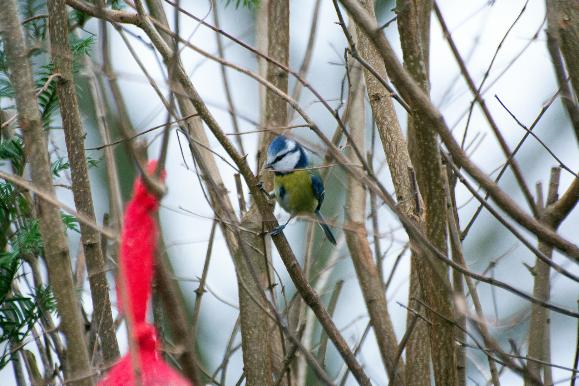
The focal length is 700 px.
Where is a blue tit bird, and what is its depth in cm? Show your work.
Pixel: (296, 182)
Opposite edges: (277, 136), (334, 244)
Span in the image = sqrt((334 - 277)**2 + (244 - 136)**2) = 122 px
Actual span ~ 12.3 cm
Distance = focal length * actual span / span in the image = 700 * 12.3 / 122 = 70.6 cm
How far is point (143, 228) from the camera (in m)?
0.354
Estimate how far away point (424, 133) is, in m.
0.430
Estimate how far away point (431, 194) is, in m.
0.440
